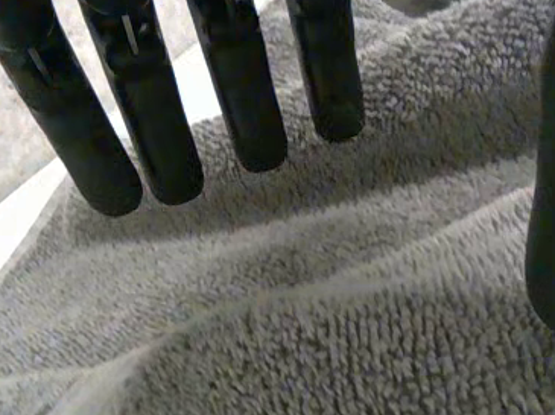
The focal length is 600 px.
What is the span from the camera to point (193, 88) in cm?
55.0

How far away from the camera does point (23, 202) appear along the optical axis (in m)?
0.515

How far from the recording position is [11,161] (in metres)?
0.572

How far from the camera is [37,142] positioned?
23.37 inches
